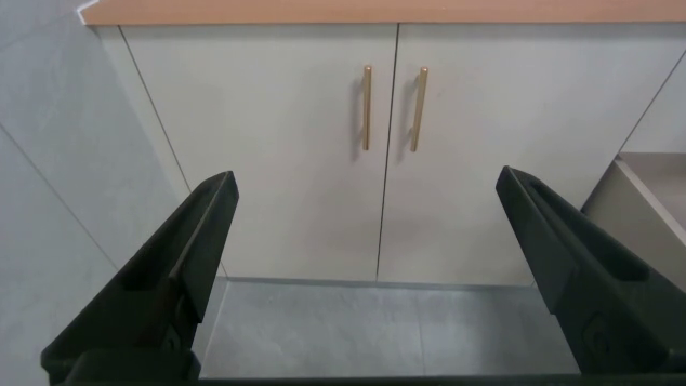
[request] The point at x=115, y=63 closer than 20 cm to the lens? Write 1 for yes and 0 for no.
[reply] 0
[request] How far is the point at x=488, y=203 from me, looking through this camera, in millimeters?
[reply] About 694 mm
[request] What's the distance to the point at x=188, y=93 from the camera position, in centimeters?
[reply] About 55.6 cm
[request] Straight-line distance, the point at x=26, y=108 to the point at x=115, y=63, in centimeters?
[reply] About 16.5 cm
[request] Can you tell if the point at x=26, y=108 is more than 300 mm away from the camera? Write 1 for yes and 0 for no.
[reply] 1
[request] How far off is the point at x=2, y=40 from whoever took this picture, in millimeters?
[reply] About 375 mm
